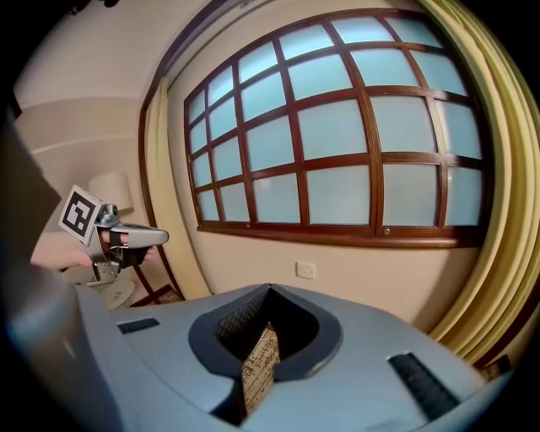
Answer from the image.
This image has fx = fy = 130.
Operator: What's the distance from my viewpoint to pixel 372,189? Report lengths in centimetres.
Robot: Looks like 36.7 cm.
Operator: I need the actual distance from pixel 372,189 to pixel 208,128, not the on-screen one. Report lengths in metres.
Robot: Roughly 0.928 m.
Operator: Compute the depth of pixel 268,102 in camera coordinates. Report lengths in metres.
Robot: 0.461 m or so.
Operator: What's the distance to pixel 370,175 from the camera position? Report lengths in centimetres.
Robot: That's 36.0 cm.
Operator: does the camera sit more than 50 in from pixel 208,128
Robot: No
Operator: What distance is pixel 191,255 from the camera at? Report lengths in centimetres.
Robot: About 101.9 cm from the camera.
